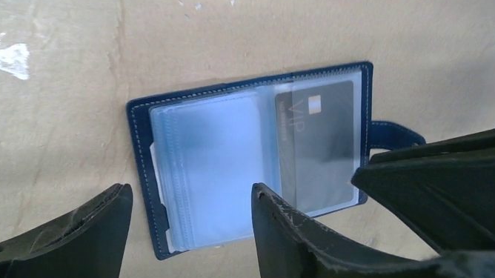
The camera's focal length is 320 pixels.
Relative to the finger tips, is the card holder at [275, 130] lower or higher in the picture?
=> Higher.
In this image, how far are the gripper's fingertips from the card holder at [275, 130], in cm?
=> 7.5 centimetres.
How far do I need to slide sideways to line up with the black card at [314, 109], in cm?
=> 7.6 centimetres right.
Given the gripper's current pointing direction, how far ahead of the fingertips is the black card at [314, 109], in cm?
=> 6.7 centimetres.
